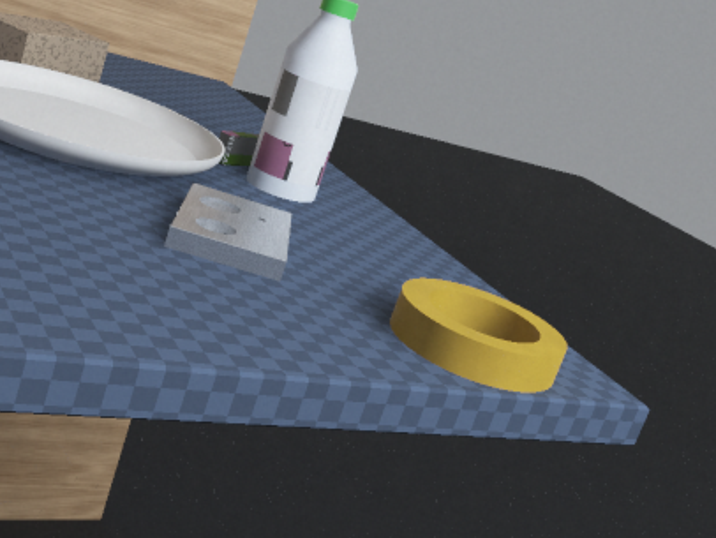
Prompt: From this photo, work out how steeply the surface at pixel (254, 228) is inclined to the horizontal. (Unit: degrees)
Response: 0 degrees

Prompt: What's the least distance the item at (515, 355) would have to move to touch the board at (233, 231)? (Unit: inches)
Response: 2.9 inches

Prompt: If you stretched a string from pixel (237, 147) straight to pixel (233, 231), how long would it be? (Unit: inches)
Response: 9.3 inches

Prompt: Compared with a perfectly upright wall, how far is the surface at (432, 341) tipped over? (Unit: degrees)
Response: 0 degrees

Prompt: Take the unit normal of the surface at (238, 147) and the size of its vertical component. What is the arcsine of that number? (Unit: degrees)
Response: 0 degrees

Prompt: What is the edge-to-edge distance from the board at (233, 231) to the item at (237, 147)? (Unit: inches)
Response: 5.6 inches

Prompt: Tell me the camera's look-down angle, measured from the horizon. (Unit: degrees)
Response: 16 degrees

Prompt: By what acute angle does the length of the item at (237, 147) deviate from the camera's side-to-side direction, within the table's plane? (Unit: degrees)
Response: 52 degrees

